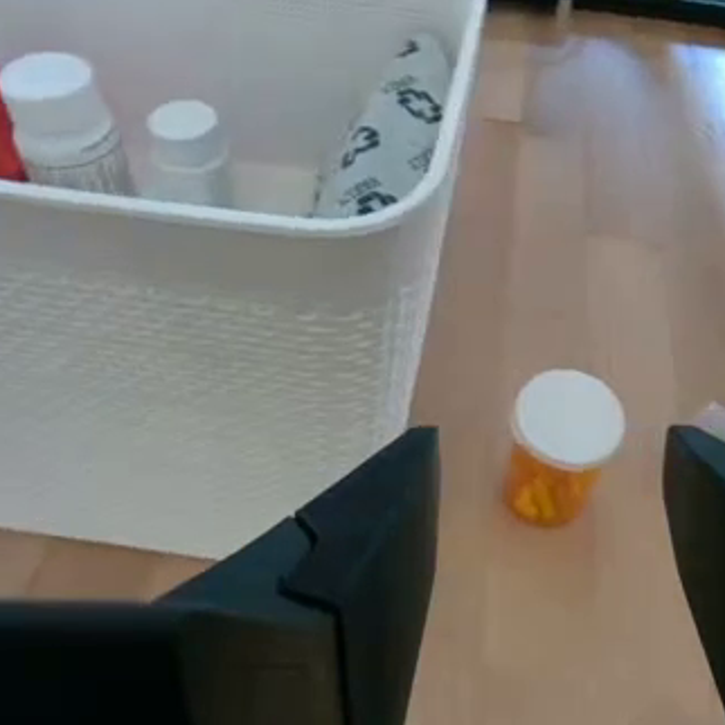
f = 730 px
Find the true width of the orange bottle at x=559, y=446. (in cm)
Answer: 4.3
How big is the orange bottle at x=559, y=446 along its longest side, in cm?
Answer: 7.3
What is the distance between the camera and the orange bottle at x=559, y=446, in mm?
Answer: 299
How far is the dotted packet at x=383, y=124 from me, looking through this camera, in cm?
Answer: 34.2
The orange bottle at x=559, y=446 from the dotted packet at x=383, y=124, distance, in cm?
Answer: 16.9
